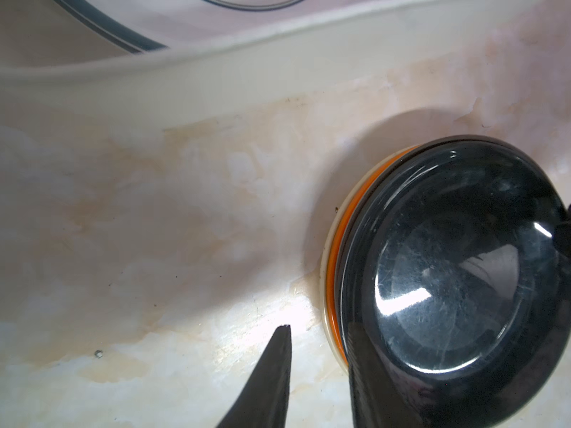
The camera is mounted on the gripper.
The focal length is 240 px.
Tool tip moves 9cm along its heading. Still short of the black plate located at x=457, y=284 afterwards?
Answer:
No
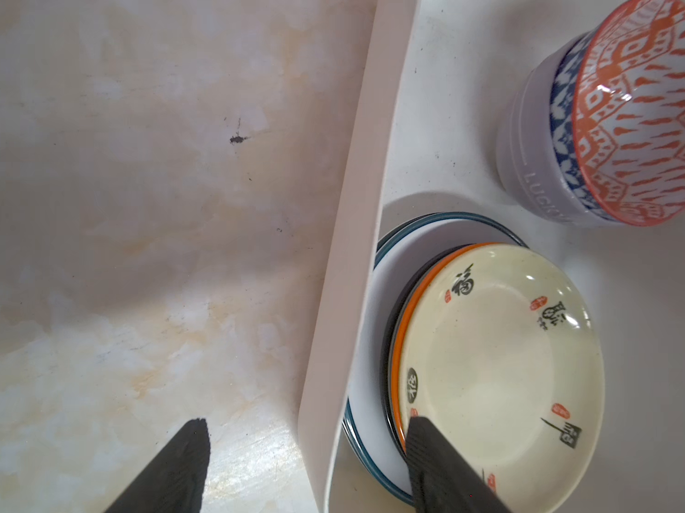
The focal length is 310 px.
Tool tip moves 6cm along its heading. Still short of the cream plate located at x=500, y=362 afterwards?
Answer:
Yes
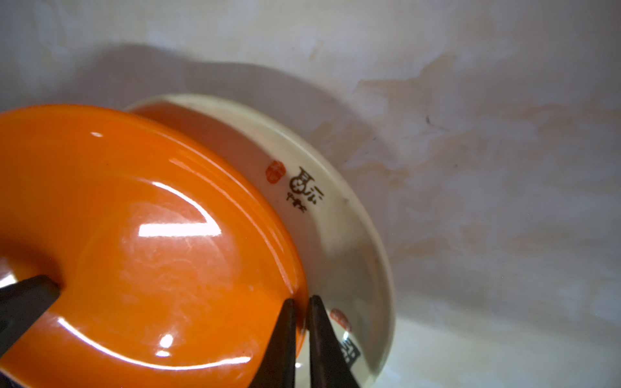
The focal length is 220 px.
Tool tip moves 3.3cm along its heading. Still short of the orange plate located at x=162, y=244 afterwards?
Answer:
No
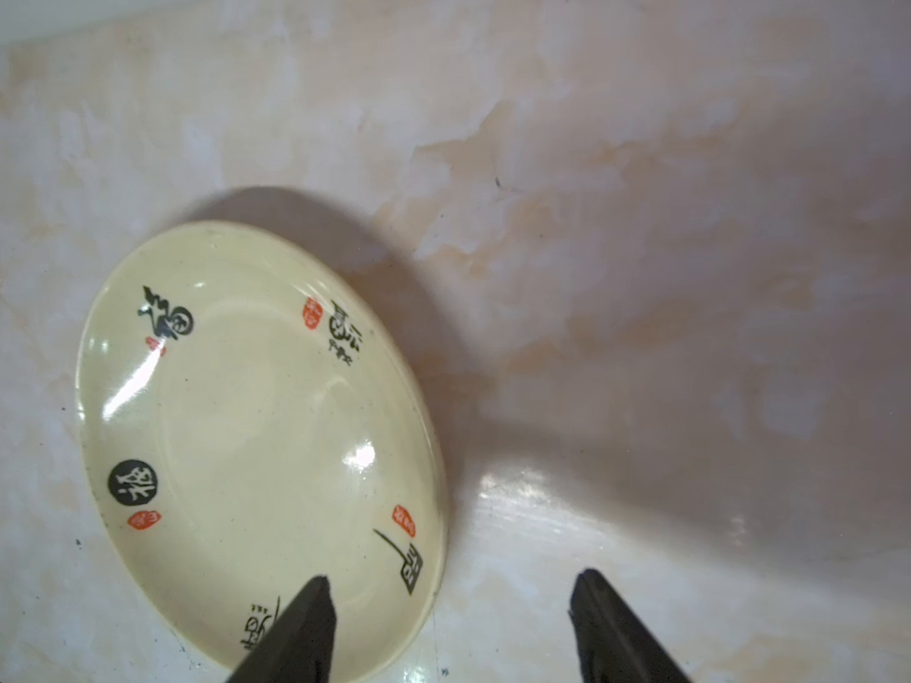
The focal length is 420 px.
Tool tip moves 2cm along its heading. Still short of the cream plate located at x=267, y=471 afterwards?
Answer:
Yes
